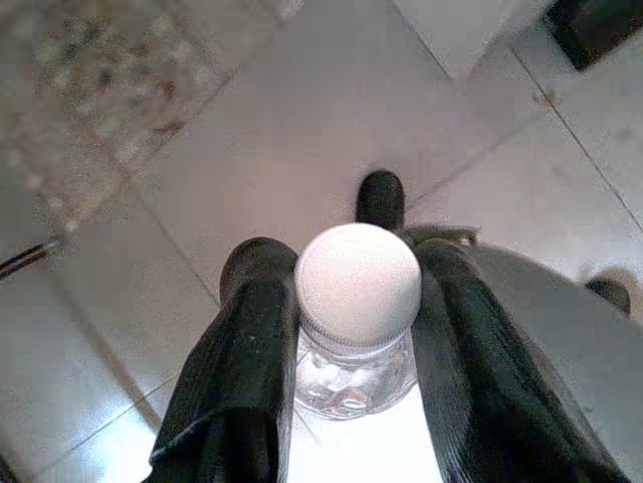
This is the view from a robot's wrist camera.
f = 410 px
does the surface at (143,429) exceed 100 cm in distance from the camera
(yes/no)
no

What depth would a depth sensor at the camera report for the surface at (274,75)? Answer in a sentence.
The distance from the camera to the surface at (274,75) comes out to 61.8 cm.

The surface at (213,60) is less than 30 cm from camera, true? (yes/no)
no

